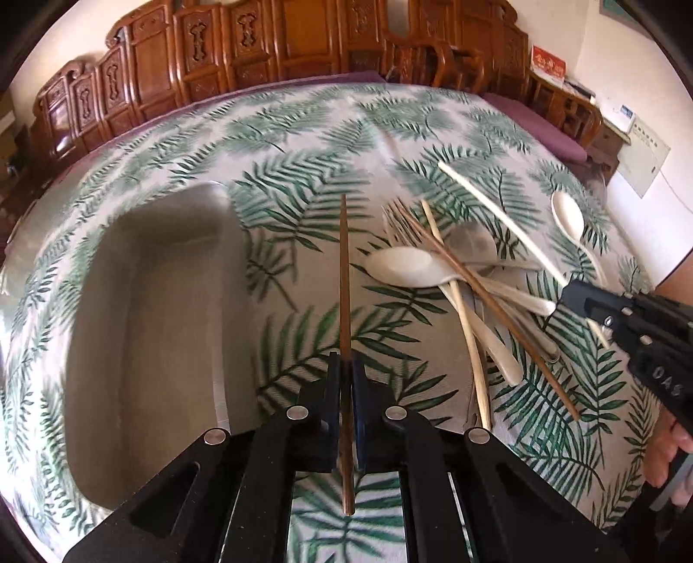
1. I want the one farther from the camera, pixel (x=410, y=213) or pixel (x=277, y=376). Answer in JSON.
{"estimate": "pixel (x=410, y=213)"}
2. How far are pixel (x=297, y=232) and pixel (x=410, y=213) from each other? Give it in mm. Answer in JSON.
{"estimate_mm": 99}
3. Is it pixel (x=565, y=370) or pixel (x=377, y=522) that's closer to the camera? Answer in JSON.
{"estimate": "pixel (x=377, y=522)"}
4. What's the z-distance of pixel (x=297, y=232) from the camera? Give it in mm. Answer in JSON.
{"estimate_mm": 209}
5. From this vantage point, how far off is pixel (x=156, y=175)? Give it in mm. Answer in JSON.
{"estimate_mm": 275}
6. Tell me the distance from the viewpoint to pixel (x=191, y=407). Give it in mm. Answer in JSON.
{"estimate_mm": 137}
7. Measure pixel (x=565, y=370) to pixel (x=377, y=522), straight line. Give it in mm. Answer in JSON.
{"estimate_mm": 169}
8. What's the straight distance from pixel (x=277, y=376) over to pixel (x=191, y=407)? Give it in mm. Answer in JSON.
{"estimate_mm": 63}
